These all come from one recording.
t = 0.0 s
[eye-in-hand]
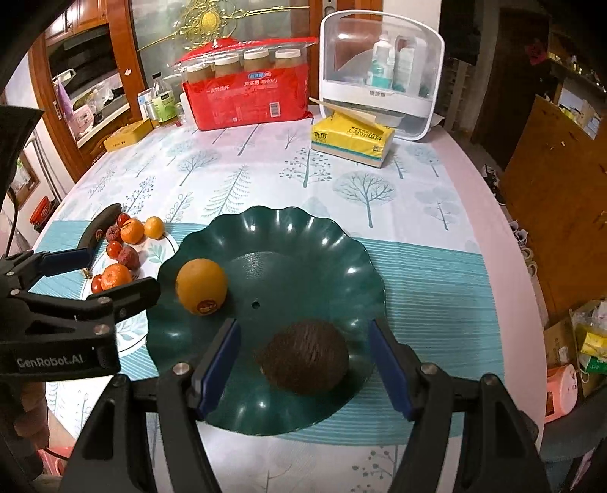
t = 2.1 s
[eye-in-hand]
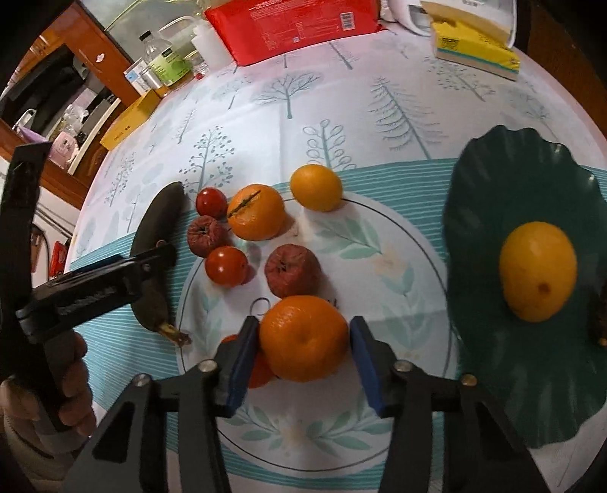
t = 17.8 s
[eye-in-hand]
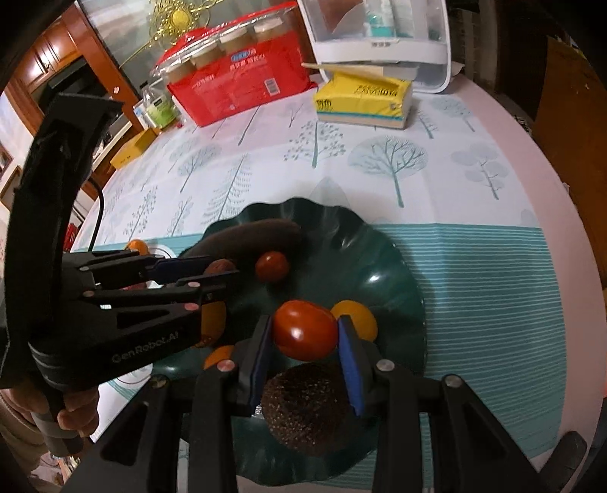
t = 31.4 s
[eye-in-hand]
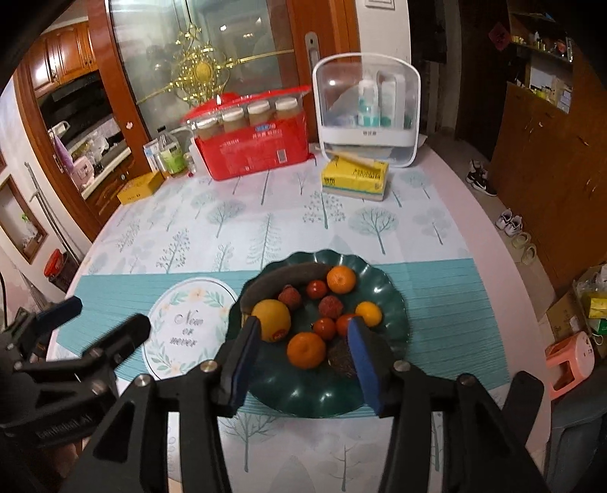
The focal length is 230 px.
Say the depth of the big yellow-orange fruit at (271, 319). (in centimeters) Approximately 27.3 cm.
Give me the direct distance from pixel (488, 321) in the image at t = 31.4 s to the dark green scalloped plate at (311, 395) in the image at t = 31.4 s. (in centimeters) That's roughly 28.2 cm.
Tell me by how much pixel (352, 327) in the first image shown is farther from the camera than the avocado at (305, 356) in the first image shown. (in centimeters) by 5.2 cm
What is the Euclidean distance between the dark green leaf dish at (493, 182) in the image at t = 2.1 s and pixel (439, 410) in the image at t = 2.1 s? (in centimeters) It comes to 14.4 cm.
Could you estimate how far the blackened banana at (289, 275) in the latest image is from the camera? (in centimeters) Roughly 32.9 cm from the viewpoint.
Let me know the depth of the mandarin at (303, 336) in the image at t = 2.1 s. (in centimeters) Maybe 10.0 cm.
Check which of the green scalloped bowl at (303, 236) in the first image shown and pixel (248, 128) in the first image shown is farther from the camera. It's pixel (248, 128) in the first image shown.
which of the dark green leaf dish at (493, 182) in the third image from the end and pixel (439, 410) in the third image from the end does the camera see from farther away That would be the dark green leaf dish at (493, 182) in the third image from the end.
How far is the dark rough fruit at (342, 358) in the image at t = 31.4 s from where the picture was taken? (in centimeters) The dark rough fruit at (342, 358) in the image at t = 31.4 s sits about 23.6 cm away.
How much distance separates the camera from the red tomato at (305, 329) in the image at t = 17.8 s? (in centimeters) I'd estimate 10.6 cm.
